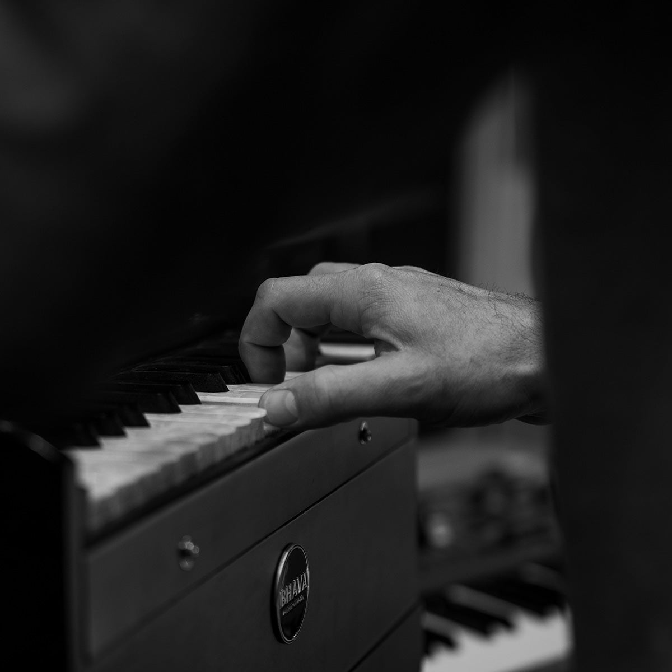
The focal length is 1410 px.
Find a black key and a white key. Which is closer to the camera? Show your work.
Black key: pixel (177, 377), depth: about 65.8 cm
White key: pixel (218, 426), depth: about 57.9 cm
Compare the depths: 57.9 < 65.8
Answer: white key
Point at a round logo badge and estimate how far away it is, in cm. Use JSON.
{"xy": [290, 592], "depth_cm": 61.0}
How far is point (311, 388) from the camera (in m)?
0.586
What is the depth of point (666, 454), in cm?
40.2
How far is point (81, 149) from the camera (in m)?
0.691
